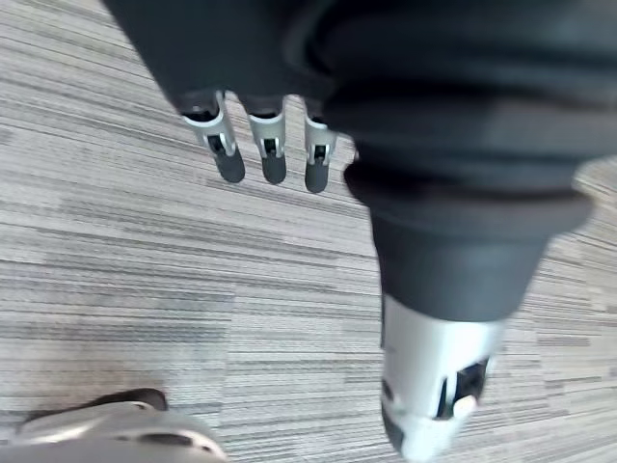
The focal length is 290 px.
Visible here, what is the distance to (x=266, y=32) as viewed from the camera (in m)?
0.052

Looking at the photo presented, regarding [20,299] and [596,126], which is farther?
[20,299]

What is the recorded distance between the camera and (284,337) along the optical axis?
600 millimetres

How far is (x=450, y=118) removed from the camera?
0.043 m

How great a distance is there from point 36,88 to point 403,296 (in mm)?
772

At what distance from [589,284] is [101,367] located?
147.8 cm

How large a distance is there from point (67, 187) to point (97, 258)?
13.9 cm

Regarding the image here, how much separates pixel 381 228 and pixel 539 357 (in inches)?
43.57

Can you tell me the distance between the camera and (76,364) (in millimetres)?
465

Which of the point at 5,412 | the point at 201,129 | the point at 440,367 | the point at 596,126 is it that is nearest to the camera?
the point at 596,126

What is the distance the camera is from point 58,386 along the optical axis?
17.66 inches

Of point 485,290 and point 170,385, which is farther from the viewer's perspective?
point 170,385

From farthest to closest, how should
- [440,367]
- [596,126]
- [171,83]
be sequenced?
[440,367] > [171,83] > [596,126]

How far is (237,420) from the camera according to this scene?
0.530 meters

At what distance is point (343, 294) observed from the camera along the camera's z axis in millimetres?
675

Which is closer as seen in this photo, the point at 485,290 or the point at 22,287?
the point at 485,290

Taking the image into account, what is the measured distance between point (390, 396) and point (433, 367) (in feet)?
0.096

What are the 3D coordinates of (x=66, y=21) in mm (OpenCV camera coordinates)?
(-513, -450, 589)

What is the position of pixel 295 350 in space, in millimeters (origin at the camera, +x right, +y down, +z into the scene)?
(-43, 226, 601)

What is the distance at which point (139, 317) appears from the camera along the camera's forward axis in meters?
0.512

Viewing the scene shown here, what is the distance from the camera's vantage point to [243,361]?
1.834 ft

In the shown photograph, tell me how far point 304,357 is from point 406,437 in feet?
1.715

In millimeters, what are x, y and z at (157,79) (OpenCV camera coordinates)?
(-38, -39, 71)
